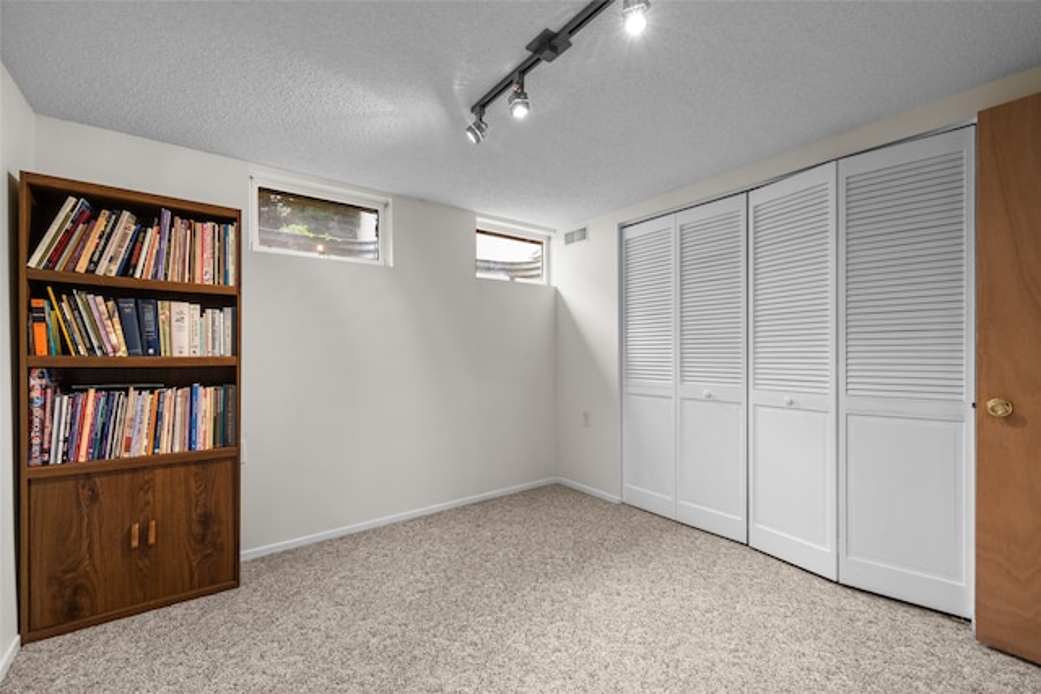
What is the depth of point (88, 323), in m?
2.127
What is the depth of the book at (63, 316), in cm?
206.4
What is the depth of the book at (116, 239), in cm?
220.5
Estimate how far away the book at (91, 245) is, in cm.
213.7
